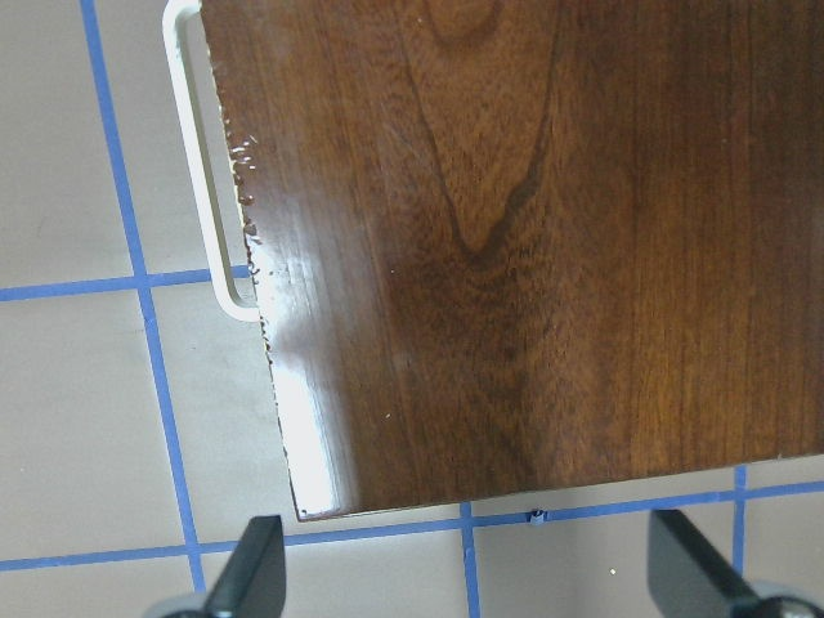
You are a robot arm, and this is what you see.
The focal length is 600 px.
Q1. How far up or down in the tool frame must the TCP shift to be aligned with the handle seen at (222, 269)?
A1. Up: 61 millimetres

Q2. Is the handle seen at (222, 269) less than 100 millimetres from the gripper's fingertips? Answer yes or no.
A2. No

